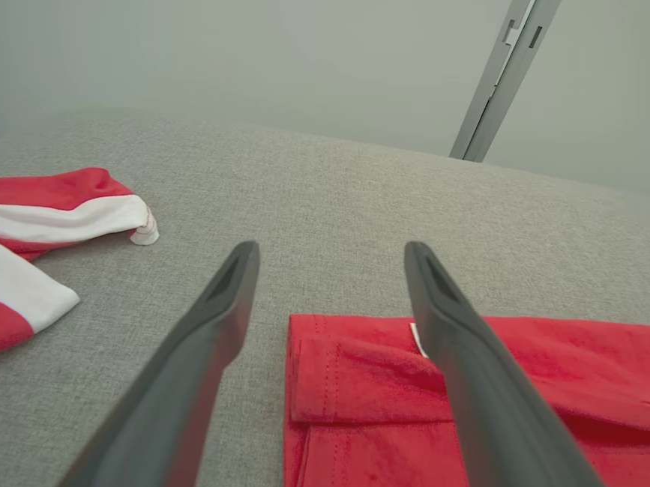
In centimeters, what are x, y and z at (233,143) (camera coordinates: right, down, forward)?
(-9.4, -10.3, 36.9)

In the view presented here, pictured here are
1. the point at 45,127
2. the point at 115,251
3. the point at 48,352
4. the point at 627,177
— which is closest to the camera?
the point at 48,352

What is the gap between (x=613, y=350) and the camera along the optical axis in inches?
8.31

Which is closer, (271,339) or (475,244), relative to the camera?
(271,339)

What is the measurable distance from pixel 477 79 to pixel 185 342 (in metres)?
0.731

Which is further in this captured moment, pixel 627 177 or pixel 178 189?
pixel 627 177

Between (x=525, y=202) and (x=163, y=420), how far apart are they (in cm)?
39.1

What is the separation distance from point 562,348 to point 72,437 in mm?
247

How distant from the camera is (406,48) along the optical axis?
624 millimetres

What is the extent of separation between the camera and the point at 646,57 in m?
0.618

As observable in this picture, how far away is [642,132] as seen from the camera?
0.704 meters

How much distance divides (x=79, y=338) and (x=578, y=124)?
851mm

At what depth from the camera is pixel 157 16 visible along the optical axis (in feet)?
1.947

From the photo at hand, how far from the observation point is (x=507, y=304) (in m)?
0.249

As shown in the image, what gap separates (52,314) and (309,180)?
0.214 m

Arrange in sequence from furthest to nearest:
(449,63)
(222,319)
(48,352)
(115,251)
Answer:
(449,63) > (115,251) > (48,352) > (222,319)

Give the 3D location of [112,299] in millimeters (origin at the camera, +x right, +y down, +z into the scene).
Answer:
(-119, 31, 202)

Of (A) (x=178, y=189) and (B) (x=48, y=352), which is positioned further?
(A) (x=178, y=189)

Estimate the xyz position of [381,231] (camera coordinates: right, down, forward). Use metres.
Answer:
(0.043, -0.010, 0.285)

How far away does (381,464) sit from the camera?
0.159 m

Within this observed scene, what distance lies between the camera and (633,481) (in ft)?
0.567

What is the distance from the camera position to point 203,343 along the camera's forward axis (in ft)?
0.242

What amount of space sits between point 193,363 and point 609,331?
24.6 centimetres
